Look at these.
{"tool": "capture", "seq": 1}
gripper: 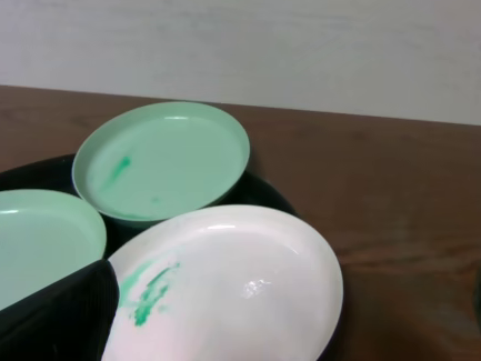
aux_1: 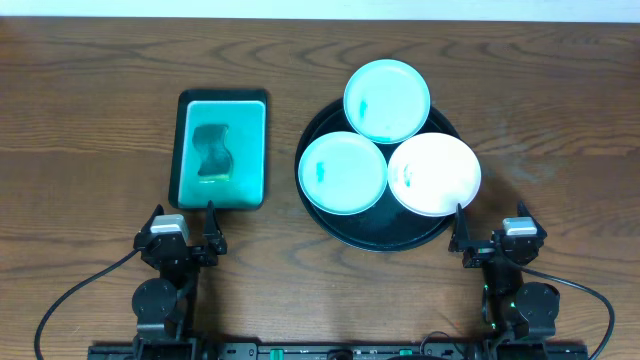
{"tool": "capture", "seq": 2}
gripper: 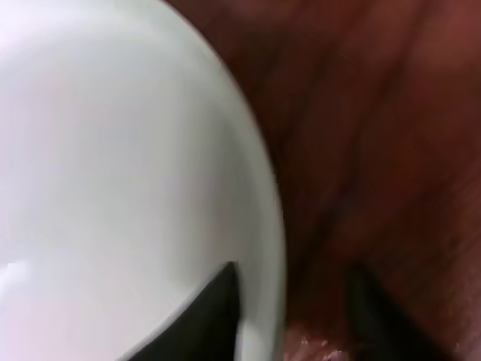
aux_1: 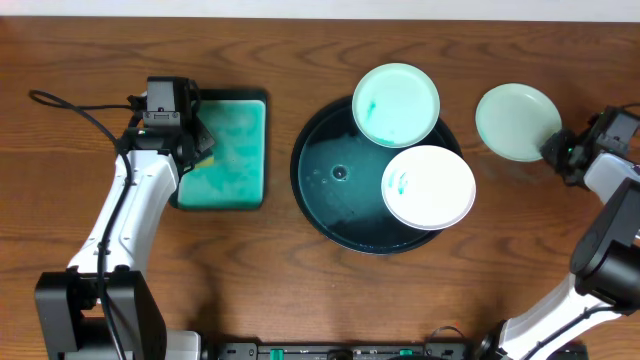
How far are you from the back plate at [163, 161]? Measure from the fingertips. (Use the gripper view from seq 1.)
34.0 cm in a straight line.
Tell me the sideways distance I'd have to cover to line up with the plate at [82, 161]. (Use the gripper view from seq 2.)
It comes to 8.0 cm left.
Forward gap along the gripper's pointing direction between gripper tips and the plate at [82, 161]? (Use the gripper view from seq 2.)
Roughly 5.4 cm.
